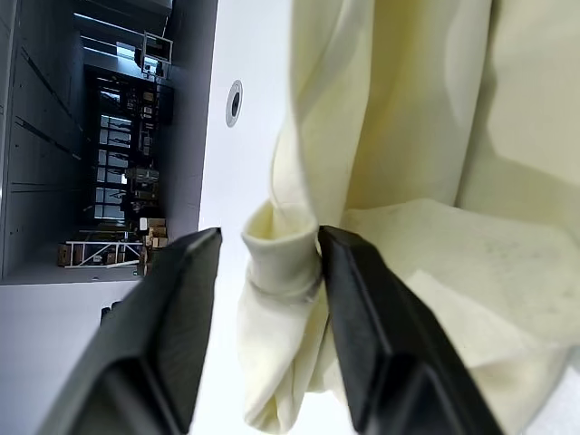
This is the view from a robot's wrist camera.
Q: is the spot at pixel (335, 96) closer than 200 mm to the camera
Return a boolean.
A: true
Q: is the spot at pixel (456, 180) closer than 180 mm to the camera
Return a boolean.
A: true
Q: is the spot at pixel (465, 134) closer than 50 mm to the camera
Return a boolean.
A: false
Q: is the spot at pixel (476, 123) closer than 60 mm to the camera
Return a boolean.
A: false
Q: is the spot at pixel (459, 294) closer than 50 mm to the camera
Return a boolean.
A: false
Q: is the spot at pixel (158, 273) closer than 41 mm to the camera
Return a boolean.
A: false
